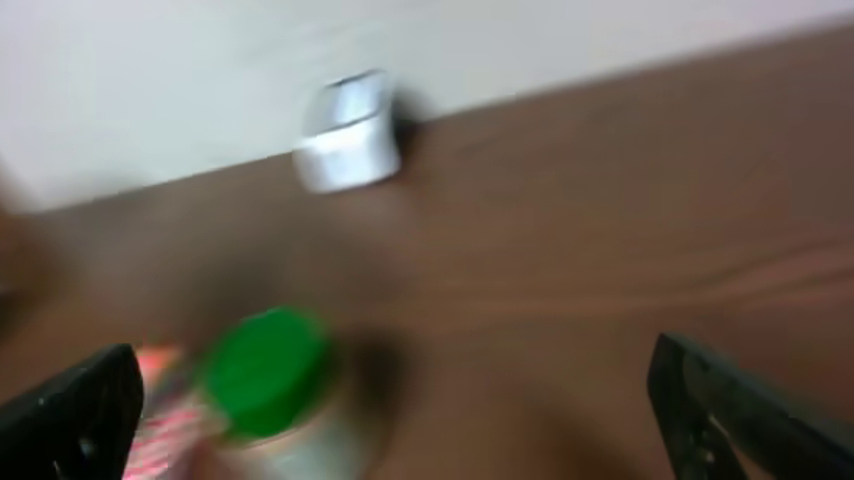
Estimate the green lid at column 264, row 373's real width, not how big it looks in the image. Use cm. Probably around 6.0 cm.
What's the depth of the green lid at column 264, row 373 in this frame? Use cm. The green lid at column 264, row 373 sits about 23.6 cm away.
